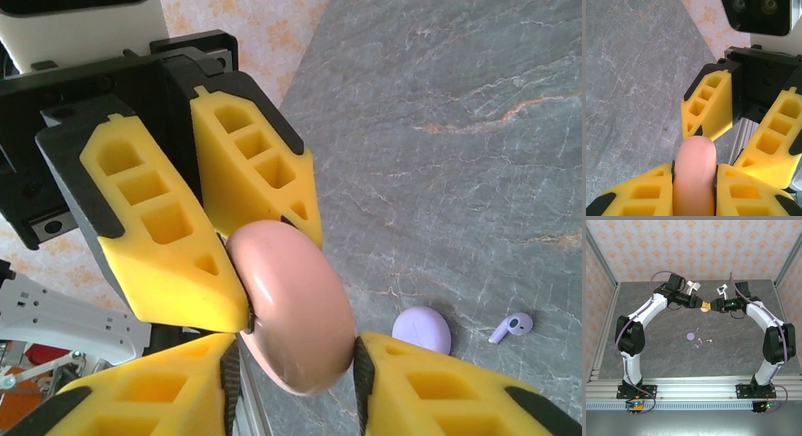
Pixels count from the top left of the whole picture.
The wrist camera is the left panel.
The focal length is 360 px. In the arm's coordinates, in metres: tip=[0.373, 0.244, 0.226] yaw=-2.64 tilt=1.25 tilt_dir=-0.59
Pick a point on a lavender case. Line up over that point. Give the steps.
Lavender case: at (422, 329)
Going straight down, the gripper lands at: (296, 348)
Offset right in the picture ≈ -0.092 m (measured in the arm's xy plane; from this camera angle, the point appears right of the landing spot)
Offset up in the picture ≈ 0.049 m
Picture right, in the arm's axes = (cos(yaw), sin(yaw)) = (cos(-2.64), sin(-2.64)) = (-0.877, -0.481)
Picture up, in the arm's axes = (-sin(yaw), cos(yaw)) = (0.481, -0.877)
Move = offset right × picture right + offset up × picture up = -0.092 × (-0.877, -0.481) + 0.049 × (0.481, -0.877) = (0.104, 0.001) m
Target = tip + move = (0.373, 0.244) + (0.104, 0.001) = (0.477, 0.245) m
Distance to move = √(0.104² + 0.001²) = 0.104 m
Lined up before moving (within 0.02 m)? 0.104 ≥ 0.02, so no
